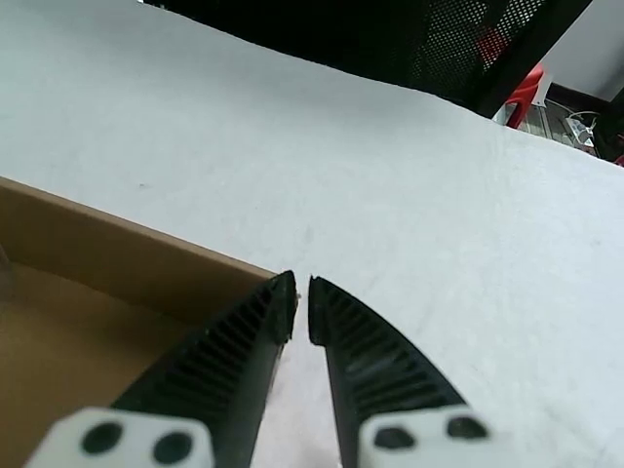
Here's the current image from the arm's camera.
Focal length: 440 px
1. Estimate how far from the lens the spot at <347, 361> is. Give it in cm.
9.7 centimetres
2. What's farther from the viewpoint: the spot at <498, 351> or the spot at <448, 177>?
the spot at <448, 177>
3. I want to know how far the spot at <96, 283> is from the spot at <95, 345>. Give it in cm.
2.6 centimetres
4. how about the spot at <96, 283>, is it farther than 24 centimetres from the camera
no
